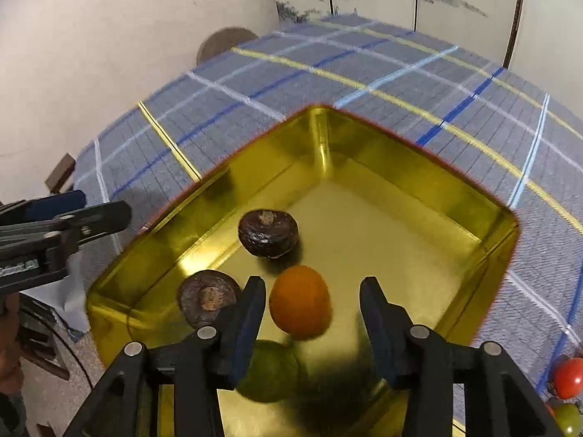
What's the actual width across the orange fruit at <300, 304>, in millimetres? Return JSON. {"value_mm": 34}
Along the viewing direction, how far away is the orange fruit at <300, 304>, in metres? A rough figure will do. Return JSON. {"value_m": 0.13}
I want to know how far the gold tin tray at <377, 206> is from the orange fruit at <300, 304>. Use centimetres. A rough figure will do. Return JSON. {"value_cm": 10}
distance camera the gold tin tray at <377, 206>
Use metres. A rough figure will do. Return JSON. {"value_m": 0.19}
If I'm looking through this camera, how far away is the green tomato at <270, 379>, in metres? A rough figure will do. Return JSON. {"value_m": 0.11}
